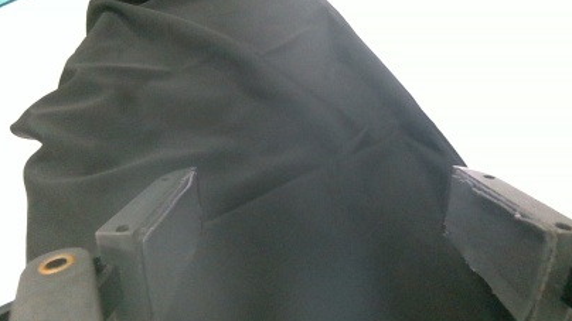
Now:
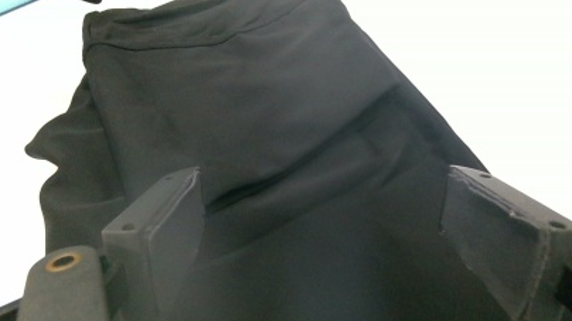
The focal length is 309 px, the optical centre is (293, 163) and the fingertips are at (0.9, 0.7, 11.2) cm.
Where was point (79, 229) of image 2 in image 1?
[60, 203]
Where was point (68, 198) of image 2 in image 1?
[52, 173]
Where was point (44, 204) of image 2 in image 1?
[27, 178]
